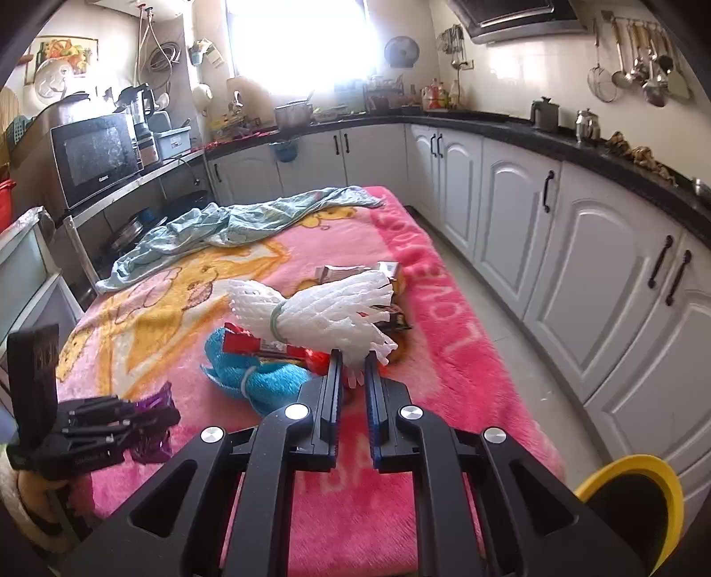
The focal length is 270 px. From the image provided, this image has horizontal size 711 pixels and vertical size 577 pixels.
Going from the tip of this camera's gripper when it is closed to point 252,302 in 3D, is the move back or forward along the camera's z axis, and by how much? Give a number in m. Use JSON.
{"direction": "forward", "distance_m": 0.029}

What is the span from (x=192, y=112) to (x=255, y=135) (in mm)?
578

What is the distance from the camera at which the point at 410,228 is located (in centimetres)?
49.7

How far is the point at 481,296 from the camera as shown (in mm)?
1131

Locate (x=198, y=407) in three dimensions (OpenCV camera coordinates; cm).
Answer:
(-16.9, 12.5, 24.5)

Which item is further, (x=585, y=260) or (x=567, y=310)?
(x=567, y=310)

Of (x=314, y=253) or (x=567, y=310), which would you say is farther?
(x=567, y=310)

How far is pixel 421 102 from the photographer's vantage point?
1.727 metres

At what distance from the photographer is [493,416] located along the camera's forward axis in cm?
20.2

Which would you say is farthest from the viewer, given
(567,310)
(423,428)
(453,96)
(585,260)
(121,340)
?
(453,96)

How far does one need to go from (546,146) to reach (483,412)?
2.387ft

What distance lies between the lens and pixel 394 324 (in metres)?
0.293

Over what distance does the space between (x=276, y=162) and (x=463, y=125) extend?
3.596 ft

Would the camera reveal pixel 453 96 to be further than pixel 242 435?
Yes

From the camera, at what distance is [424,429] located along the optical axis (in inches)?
2.84

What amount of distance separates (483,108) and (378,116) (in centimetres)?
73.3

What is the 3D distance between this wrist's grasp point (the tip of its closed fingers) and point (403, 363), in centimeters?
15.8

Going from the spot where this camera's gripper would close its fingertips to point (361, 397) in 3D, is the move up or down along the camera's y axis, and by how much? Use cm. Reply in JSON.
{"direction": "down", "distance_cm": 6.3}

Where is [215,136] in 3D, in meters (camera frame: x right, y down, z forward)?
(-1.047, -1.192, 1.631)

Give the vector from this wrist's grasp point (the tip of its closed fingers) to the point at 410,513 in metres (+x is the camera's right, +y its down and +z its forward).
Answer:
(0.042, 0.130, 0.023)

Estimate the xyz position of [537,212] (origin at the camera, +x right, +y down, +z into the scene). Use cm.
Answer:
(56.6, -24.7, 67.1)

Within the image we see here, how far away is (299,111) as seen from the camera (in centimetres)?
138.1

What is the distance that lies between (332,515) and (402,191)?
1.843 meters

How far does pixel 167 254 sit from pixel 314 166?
122.7 cm

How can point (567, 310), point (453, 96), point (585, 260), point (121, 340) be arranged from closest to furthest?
point (121, 340) → point (585, 260) → point (567, 310) → point (453, 96)

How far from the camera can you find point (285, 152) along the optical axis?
1.428 m

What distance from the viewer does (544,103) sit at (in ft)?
2.538
